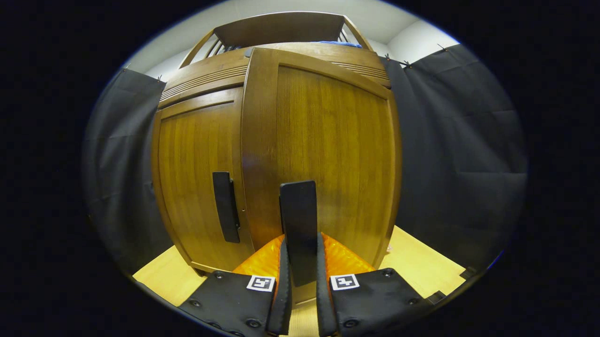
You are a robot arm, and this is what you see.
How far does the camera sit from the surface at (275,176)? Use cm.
14.7 centimetres, roughly.

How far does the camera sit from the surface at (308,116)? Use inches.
The camera is 6.7 inches from the surface at (308,116).

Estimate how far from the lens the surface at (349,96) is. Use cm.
Around 19.1 centimetres.

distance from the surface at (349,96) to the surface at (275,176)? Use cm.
Around 16.8 centimetres, point to point.

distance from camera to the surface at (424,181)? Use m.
0.741 metres or so.

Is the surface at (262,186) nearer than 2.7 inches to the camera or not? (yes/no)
No.

